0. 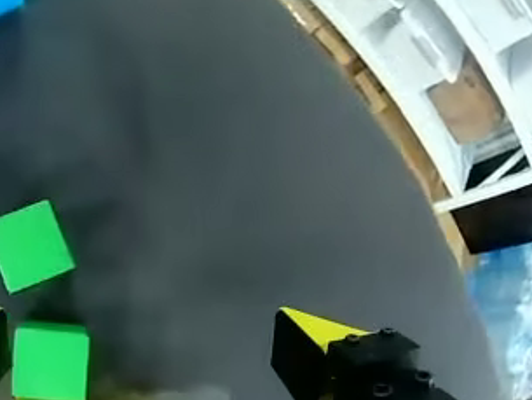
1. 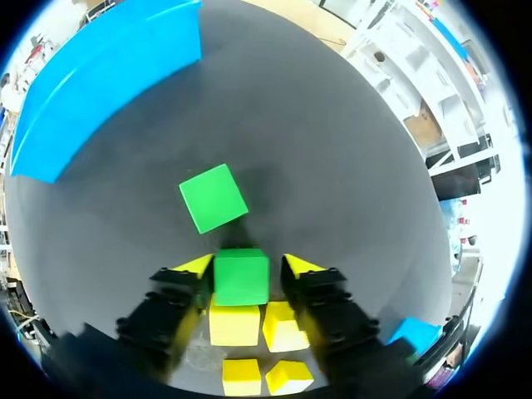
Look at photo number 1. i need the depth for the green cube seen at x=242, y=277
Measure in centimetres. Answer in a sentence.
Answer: It's roughly 8.5 cm from the lens.
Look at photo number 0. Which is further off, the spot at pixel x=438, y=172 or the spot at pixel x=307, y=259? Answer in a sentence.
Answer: I'd go with the spot at pixel x=438, y=172.
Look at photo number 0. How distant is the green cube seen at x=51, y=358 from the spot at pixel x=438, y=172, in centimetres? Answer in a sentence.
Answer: The distance is about 157.2 cm.
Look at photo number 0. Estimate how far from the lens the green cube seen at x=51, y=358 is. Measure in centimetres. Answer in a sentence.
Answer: The green cube seen at x=51, y=358 sits about 10.9 cm away.
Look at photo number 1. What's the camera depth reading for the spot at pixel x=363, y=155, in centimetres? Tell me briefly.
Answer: Estimated at 13.4 cm.
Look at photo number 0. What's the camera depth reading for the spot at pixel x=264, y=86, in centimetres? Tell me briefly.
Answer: Approximately 21.8 cm.
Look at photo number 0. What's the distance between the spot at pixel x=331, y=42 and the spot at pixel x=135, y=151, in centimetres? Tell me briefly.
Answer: About 134.5 cm apart.
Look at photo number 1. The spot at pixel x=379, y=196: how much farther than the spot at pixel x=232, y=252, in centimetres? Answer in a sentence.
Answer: The gap is 3.1 cm.
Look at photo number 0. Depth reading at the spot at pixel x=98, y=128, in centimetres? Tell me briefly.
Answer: Somewhere near 16.4 cm.
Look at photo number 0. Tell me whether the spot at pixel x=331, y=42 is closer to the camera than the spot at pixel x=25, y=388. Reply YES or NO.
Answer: NO
